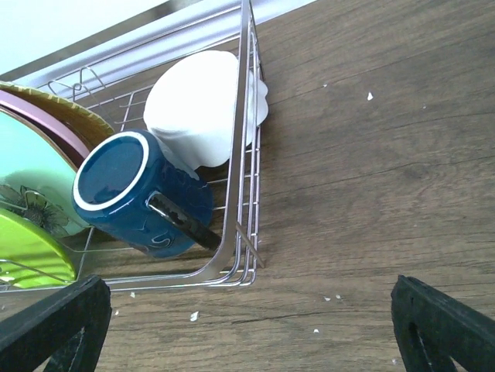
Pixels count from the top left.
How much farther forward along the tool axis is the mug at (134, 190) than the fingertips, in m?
0.12 m.
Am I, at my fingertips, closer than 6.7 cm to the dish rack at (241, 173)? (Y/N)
N.
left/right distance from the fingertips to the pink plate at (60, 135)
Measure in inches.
7 in left.
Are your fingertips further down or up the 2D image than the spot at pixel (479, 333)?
Up.
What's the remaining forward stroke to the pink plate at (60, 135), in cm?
19 cm.
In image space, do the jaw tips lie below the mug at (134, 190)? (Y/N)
Y.
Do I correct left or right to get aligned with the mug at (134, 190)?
Left.
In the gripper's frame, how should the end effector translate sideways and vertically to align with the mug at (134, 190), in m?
0.08 m left; 0.02 m down.
